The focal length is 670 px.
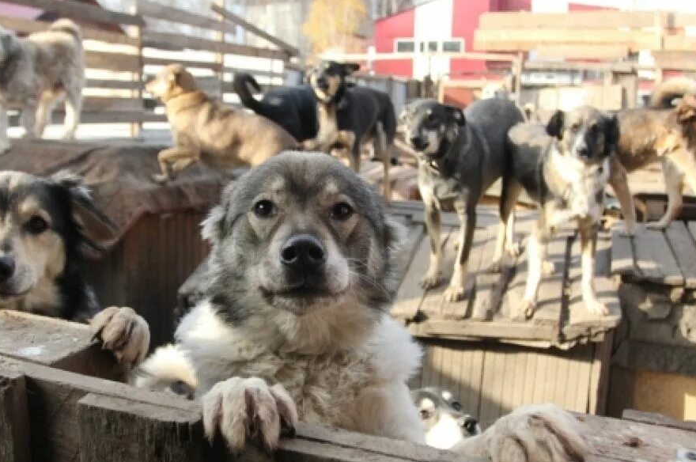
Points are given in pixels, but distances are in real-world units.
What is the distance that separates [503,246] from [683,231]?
2.29 meters

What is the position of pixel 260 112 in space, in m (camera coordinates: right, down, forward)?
(-1.06, -1.43, 8.15)

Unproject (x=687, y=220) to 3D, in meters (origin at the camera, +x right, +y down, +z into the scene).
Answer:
(4.09, -0.12, 8.46)

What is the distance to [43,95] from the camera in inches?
298

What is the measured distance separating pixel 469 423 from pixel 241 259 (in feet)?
6.52

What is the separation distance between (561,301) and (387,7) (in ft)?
119

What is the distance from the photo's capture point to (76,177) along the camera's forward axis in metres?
3.46

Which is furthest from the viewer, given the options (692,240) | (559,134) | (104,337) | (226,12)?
(226,12)

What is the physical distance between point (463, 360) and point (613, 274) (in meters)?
1.55

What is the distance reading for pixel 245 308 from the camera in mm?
2098

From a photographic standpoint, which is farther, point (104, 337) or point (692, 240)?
point (692, 240)

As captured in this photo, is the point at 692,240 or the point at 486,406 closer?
the point at 486,406

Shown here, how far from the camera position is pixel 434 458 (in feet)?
3.19

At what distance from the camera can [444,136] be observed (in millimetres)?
5315

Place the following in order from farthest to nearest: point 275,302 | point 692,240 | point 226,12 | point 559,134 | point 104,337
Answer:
point 226,12, point 692,240, point 559,134, point 275,302, point 104,337

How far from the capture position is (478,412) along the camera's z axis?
5.54 metres

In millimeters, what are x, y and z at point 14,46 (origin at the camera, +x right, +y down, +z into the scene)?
(-3439, -1907, 6787)

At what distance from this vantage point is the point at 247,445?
1.03m

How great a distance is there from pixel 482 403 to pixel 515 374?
0.35 metres

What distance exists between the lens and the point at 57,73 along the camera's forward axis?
7.46 metres

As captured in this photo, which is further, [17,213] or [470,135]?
[470,135]

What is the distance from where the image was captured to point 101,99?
10.3 meters

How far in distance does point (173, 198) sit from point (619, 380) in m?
4.28
